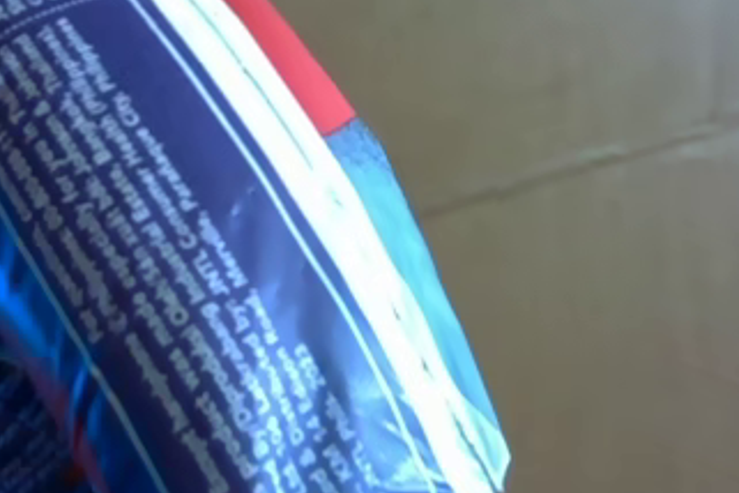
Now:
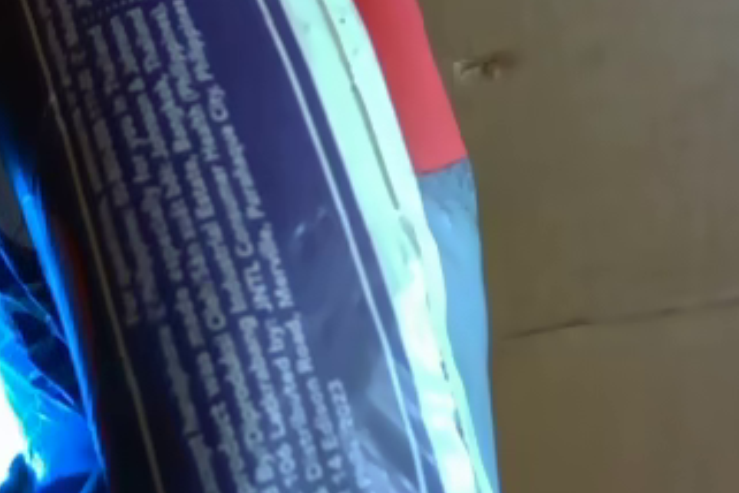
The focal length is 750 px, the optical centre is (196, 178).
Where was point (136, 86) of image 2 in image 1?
moved
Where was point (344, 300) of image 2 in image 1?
moved
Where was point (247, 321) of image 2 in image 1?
moved
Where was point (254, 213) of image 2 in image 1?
moved
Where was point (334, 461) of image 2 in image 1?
moved
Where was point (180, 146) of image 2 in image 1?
moved
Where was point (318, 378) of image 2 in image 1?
moved
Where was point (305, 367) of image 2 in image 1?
moved
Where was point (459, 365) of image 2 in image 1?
on the gripper
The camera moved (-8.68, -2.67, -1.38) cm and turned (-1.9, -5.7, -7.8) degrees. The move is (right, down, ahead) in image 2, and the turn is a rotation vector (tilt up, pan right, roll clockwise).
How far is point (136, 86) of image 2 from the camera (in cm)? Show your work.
Match in image 1: it moved, so can't triangulate
Depth ≈ 6.8 cm
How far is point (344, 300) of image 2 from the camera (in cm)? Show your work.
Match in image 1: it moved, so can't triangulate
Depth ≈ 6.4 cm
